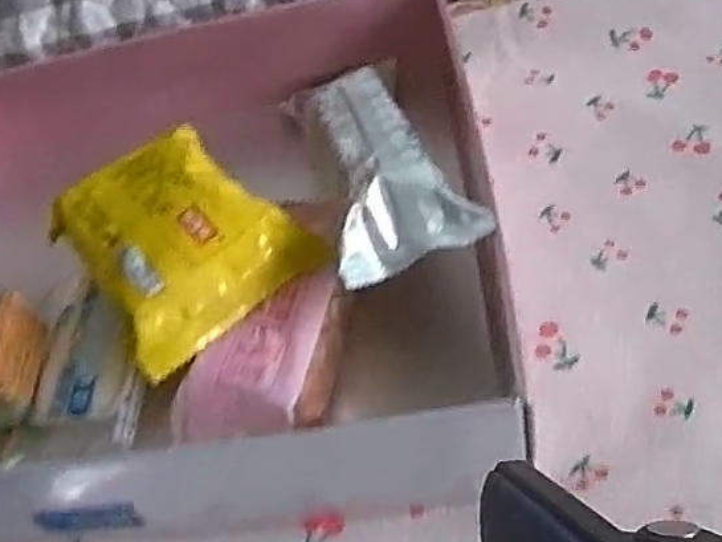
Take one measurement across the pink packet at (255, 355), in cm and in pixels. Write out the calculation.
Physical span: about 4.2 cm
Opposite edges: (193, 362), (339, 347)
Span in pixels = sqrt((339 - 193)^2 + (362 - 347)^2) = 147 px
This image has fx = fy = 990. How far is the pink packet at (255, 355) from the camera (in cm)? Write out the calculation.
Depth = focal length * physical span / span in pixels = 990 * 4.2 / 147 = 28.3 cm
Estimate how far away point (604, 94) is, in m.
0.351
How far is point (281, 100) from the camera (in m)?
0.399
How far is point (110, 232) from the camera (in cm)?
31.1
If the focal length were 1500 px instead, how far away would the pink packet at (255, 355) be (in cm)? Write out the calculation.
Depth = focal length * physical span / span in pixels = 1500 * 4.2 / 147 = 42.9 cm
